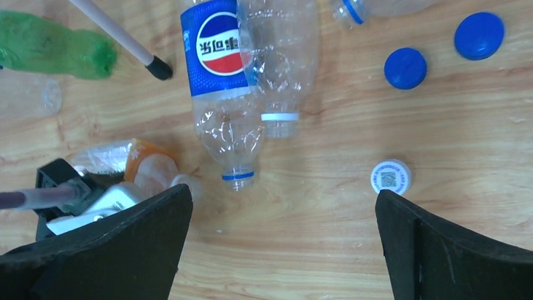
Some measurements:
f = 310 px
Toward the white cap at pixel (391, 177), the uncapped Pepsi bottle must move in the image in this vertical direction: down.
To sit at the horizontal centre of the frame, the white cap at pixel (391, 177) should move left.
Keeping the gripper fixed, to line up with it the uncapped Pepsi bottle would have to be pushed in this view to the right.
